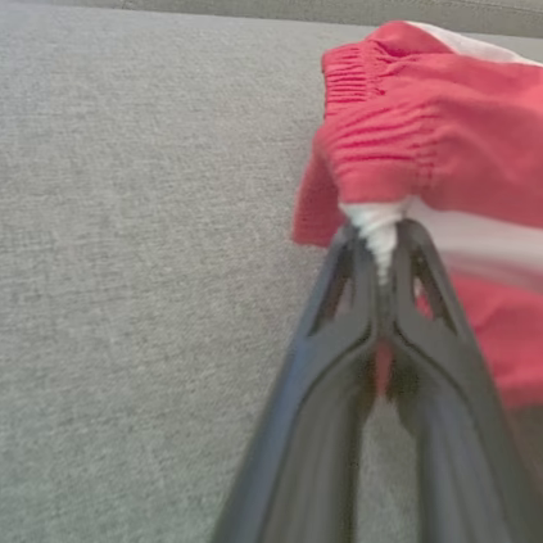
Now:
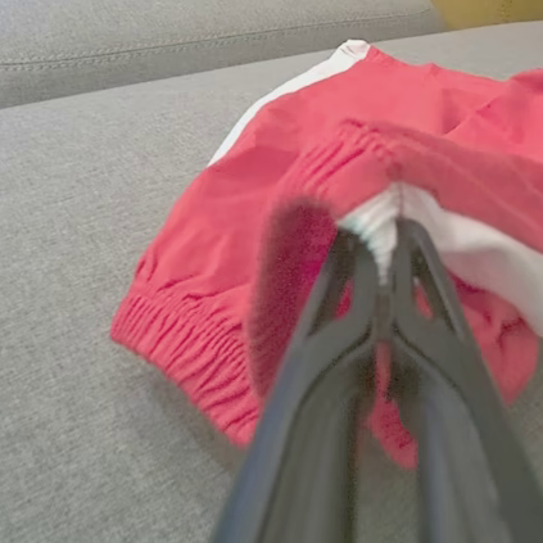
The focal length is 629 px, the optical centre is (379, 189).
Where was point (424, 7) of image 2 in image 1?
out of view
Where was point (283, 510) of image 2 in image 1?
on the gripper
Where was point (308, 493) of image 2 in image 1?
on the gripper
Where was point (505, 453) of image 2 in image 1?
on the gripper
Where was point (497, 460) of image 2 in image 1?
on the gripper
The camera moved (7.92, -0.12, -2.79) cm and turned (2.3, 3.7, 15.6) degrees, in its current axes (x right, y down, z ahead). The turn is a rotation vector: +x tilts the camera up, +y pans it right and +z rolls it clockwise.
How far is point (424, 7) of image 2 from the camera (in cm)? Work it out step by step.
Match in image 1: out of view, so can't triangulate
Depth by eye ≈ 76.5 cm
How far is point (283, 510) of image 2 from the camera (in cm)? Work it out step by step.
Match in image 1: it moves with the camera, so can't triangulate
Depth by eye ≈ 5.9 cm
